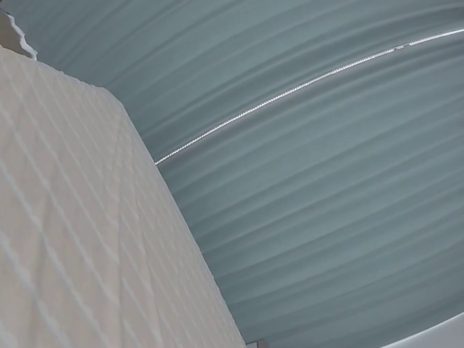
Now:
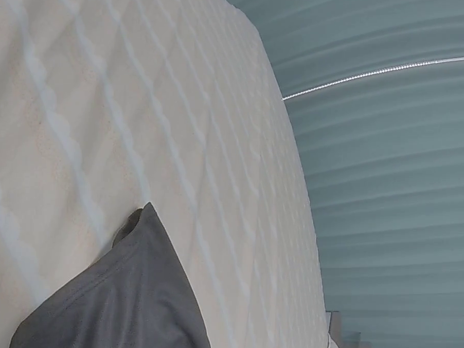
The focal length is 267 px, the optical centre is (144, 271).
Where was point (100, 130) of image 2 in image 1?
out of view
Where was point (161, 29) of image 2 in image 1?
out of view
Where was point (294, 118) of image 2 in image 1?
[176, 173]
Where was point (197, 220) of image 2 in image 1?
[38, 299]
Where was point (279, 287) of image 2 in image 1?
[167, 338]
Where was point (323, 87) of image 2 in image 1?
[193, 141]
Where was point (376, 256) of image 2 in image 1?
[279, 278]
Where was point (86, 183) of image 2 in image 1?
out of view
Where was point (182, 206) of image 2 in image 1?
[17, 290]
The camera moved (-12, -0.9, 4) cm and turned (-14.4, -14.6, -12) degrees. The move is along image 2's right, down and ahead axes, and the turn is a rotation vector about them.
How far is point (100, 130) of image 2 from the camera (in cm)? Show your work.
In image 1: out of view, so can't triangulate
Depth ≈ 23.4 cm
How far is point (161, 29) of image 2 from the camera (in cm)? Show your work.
In image 1: out of view, so can't triangulate
Depth ≈ 32.0 cm
